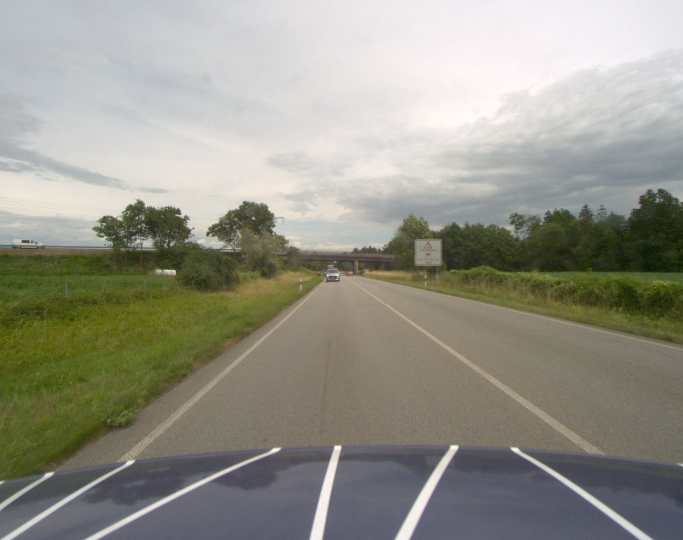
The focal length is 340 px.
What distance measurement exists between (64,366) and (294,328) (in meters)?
5.37

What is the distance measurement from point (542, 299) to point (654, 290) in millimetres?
3880

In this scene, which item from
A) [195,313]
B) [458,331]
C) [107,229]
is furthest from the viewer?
[107,229]

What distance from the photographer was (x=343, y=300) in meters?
18.4

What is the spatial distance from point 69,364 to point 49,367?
0.61 metres

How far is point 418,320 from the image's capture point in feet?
35.8

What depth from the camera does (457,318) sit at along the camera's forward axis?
1118cm

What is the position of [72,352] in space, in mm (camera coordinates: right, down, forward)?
(-6124, 1863, 7783)

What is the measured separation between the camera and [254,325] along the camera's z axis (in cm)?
996

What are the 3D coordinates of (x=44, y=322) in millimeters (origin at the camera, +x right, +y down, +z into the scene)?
(-9987, 1750, 11499)

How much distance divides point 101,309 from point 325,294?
13.0 m

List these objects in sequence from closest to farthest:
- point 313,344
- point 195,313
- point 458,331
point 313,344 → point 458,331 → point 195,313

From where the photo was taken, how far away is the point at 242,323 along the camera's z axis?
1110 centimetres

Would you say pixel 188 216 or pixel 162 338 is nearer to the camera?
pixel 162 338

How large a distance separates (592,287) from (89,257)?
264 ft

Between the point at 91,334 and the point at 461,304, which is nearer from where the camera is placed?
the point at 91,334

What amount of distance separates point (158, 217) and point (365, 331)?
239 ft

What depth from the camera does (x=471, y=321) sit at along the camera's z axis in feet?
34.2

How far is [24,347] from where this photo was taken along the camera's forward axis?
27.4ft

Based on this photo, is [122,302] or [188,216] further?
[188,216]

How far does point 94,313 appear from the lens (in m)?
13.1

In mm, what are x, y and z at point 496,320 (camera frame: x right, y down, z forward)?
(4718, 1535, 10501)

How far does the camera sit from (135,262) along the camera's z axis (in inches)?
2782
